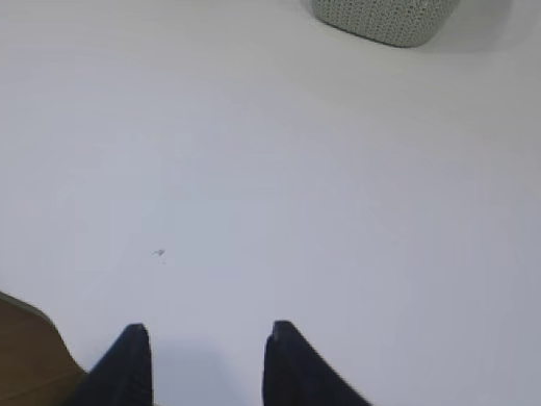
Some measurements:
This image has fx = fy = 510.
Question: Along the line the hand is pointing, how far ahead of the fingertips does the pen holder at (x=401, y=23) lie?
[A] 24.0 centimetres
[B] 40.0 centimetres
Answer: [B]

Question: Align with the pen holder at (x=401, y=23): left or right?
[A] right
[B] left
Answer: [A]

